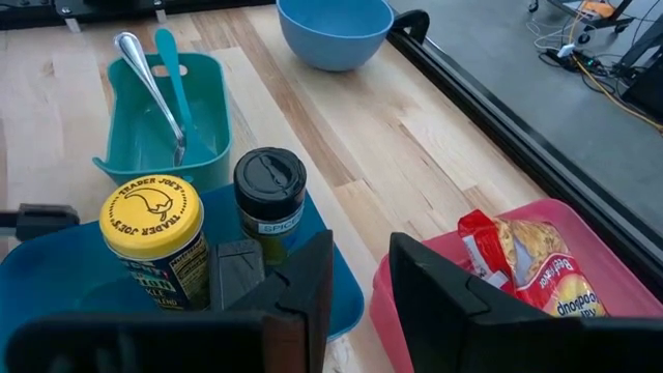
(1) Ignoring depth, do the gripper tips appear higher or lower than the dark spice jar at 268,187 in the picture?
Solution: Lower
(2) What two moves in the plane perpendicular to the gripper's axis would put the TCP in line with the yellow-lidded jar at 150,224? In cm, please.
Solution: Left by 10.2 cm / down by 2.1 cm
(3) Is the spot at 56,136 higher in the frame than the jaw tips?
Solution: Yes
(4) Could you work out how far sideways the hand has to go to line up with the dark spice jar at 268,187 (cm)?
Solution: Left by 4.8 cm
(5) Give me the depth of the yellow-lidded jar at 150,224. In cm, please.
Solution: 16.9 cm
